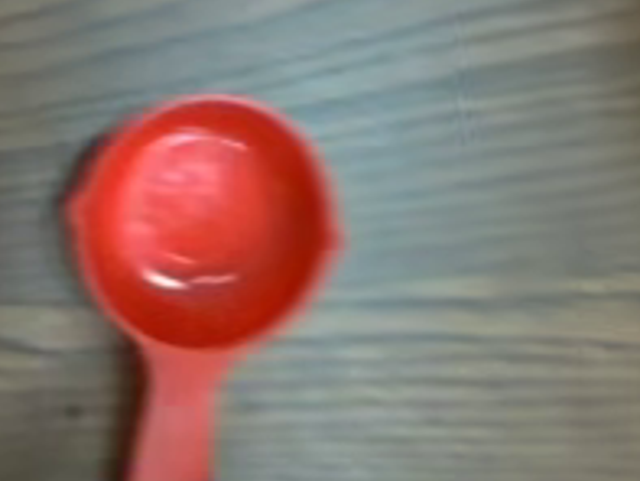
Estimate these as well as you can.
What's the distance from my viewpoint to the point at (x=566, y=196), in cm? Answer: 31.6 cm
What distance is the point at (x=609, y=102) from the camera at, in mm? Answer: 319 mm
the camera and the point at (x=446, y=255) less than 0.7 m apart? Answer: yes
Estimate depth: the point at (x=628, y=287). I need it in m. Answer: 0.320 m
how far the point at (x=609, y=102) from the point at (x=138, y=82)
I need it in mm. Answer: 140 mm
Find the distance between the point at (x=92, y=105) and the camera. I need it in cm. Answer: 28.3 cm
